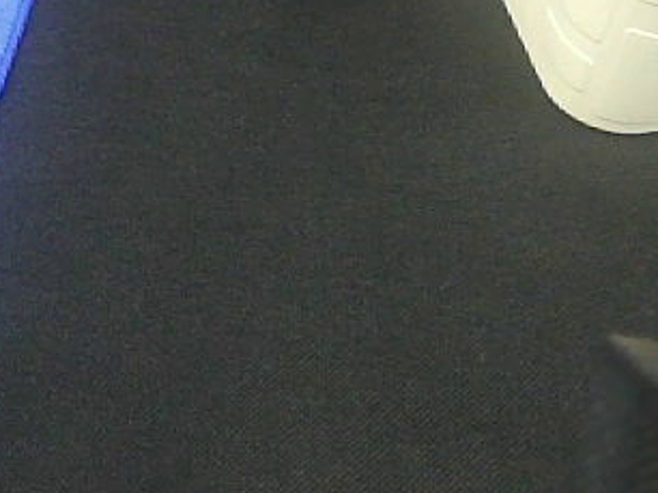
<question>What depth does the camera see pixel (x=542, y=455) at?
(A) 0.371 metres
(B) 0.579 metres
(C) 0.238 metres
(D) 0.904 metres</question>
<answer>(A)</answer>
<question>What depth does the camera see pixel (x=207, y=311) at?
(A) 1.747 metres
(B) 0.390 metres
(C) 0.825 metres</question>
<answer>(B)</answer>
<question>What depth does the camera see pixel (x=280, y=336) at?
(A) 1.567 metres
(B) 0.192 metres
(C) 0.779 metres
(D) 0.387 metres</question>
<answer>(D)</answer>
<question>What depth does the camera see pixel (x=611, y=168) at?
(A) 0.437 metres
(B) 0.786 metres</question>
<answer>(A)</answer>
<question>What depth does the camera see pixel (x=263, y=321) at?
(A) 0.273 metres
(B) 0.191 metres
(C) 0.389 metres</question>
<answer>(C)</answer>
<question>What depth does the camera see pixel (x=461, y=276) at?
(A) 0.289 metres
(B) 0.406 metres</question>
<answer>(B)</answer>
